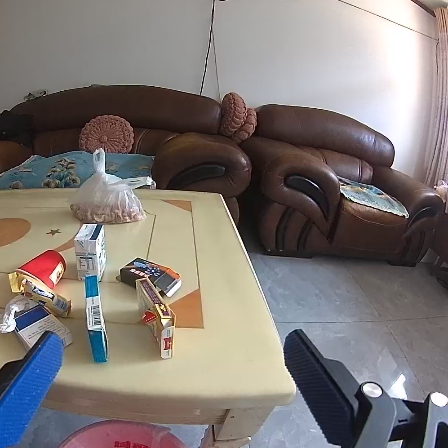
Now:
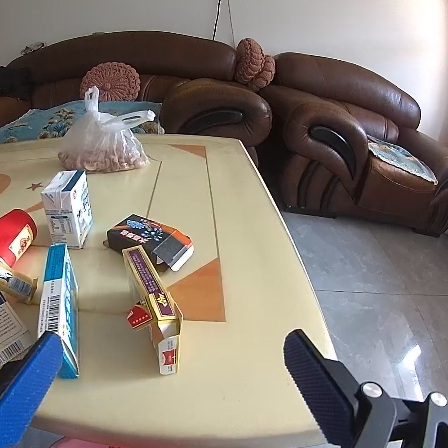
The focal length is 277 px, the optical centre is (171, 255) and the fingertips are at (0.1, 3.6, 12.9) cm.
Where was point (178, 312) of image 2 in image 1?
[173, 315]
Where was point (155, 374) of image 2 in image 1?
[157, 358]
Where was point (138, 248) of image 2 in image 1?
[146, 279]
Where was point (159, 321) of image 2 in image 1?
[162, 319]
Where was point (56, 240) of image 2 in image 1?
[82, 274]
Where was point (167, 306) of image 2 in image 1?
[166, 312]
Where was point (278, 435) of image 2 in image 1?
[252, 397]
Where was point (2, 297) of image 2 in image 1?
[47, 311]
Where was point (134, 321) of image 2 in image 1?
[146, 319]
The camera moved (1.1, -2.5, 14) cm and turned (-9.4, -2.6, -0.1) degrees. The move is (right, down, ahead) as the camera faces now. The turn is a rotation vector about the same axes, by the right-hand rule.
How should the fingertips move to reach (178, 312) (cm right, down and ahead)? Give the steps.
Same point in image 1: (173, 315)
Lens distortion: small
With the camera's turn undone = (173, 315) rotated by (9.4, 2.6, 0.1) degrees = (185, 269)
Parallax in y = 269 - 312 = -43 px
Pixels from centre = 269 - 255 = 14 px
Depth = (focal length * move down - pixels from centre * move ahead) / parallax = (277 * (-2.5) - 14 * 14) / (-43) = (-692.5 - 196) / (-43) = -888.5 / (-43) = 20.7 cm
Right of the camera = (x - centre x) * depth / focal length = (178 - 171) * 20.7 / 277 = 0.5 cm
Down from the camera = (y - centre y) * depth / focal length = (312 - 255) * 20.7 / 277 = 4.3 cm
Offset = (right, down, depth) - fingertips = (0.5, 4.3, 20.7) - (0.1, 3.6, 12.9) = (0.4, 0.7, 7.8) cm
If I closed now, would that point be between the fingertips? no
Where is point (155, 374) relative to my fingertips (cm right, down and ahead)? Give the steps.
Same point in image 1: (157, 358)
Lens distortion: small
With the camera's turn undone = (157, 358) rotated by (9.4, 2.6, 0.1) degrees = (170, 309)
Parallax in y = 309 - 374 = -65 px
Pixels from centre = 309 - 255 = 54 px
Depth = (focal length * move down - pixels from centre * move ahead) / parallax = (277 * (-2.5) - 54 * 14) / (-65) = (-692.5 - 756) / (-65) = -1448.5 / (-65) = 22.3 cm
Right of the camera ≈ -1.4 cm
Down from the camera ≈ 10.3 cm
Offset = (right, down, depth) - fingertips = (-1.4, 10.3, 22.3) - (0.1, 3.6, 12.9) = (-1.5, 6.7, 9.4) cm
If I closed now, would that point be between the fingertips? no
